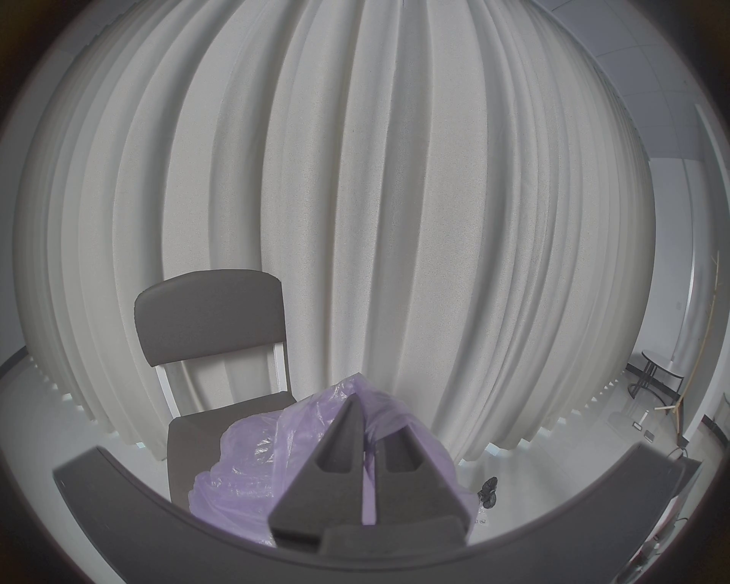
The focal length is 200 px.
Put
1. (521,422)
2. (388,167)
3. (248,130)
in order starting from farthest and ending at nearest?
(521,422)
(248,130)
(388,167)

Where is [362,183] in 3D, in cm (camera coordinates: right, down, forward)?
(-0.5, -20.8, 34.6)

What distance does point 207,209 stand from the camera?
37.5 centimetres

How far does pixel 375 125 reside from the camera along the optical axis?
0.306 metres

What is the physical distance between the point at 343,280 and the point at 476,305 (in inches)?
13.12

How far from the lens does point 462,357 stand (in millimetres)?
508

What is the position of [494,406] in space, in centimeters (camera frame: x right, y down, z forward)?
(50.3, 44.6, 61.9)

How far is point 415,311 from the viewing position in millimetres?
473

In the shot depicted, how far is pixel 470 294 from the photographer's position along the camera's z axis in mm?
398

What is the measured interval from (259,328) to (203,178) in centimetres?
40.9

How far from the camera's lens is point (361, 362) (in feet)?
1.276

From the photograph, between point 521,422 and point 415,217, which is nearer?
point 415,217

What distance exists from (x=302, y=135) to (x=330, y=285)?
350 millimetres

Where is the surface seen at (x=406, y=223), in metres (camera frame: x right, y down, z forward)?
(0.084, -0.142, 0.390)

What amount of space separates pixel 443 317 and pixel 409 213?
244mm

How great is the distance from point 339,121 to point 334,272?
1.194ft

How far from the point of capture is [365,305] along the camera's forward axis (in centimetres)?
36.4

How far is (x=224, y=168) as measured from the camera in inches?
14.55

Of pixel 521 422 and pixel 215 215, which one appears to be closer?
pixel 215 215

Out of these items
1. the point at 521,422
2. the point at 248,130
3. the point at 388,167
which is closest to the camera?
the point at 388,167

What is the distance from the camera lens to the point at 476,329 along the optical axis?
464 mm

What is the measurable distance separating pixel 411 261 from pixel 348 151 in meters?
0.289
